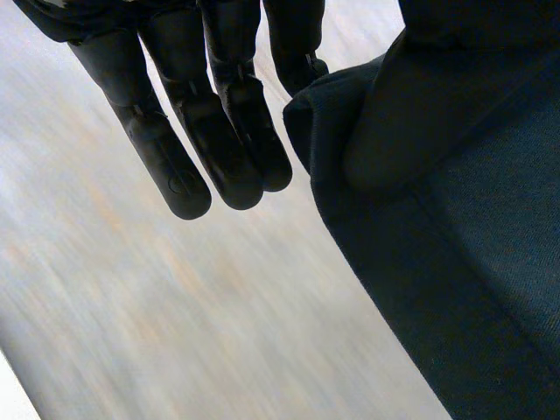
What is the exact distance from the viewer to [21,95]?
0.526m

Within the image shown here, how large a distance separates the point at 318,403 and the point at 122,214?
40.0cm

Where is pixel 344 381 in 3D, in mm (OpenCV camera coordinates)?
(92, 244, 496)

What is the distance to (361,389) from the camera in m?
0.494

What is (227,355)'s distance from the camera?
0.499m

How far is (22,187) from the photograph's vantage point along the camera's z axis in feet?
1.674

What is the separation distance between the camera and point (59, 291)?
499 mm

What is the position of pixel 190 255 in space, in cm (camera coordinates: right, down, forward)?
(-13.7, 6.5, 51.9)

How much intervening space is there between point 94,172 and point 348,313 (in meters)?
0.440

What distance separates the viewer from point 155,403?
0.484 metres

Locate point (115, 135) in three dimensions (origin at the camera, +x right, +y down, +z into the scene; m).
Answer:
(-0.257, -0.121, 0.532)

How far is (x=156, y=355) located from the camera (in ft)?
1.617

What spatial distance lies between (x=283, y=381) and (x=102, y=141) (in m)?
0.453

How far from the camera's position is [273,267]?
52.2 centimetres

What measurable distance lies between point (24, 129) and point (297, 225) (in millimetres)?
442

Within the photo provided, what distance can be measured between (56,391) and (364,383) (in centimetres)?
43.8

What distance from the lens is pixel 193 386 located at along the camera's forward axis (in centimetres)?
49.1

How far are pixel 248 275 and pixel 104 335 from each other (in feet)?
0.737
